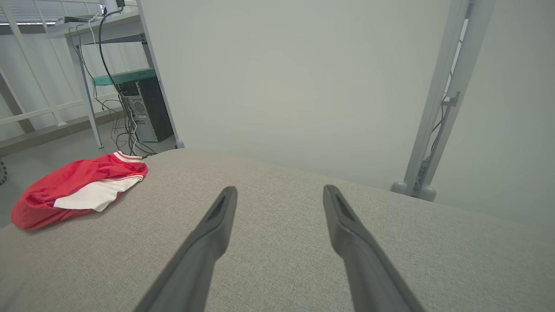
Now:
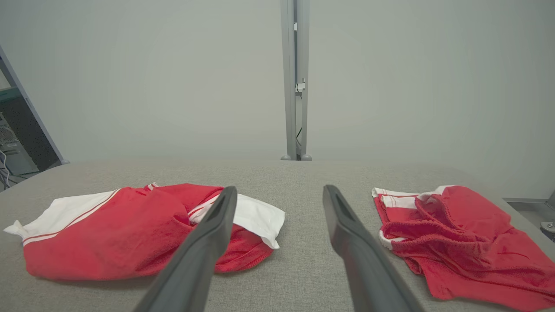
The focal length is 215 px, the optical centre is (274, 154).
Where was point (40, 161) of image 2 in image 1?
[159, 133]
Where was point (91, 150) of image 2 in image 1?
[201, 134]
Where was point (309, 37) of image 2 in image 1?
[482, 32]
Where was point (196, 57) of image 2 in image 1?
[320, 51]
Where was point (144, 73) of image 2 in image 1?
[261, 66]
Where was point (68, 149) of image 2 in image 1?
[184, 129]
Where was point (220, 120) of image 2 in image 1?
[331, 125]
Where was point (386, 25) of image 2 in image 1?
out of view
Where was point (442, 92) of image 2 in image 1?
out of view
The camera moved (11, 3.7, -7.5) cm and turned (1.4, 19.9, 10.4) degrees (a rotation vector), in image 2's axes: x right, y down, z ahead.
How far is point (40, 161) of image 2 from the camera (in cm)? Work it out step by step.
In image 1: (159, 133)
Lens distortion: too large to triangulate
Depth ≈ 137.9 cm
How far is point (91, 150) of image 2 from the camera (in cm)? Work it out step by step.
In image 1: (201, 134)
Lens distortion: small
Without the rotation = (201, 134) rotated by (-1.4, -19.9, -10.4) degrees = (100, 160)
Parallax in y = 160 − 150 = 10 px
Pixels from centre = 160 − 154 = 6 px
Depth = (focal length × move down − pixels from centre × move ahead) / parallax = (215 × 3.7 − 6 × (-7.5)) / 10 = (795.5 − (-45)) / 10 = 840.5 / 10 = 84.0 cm
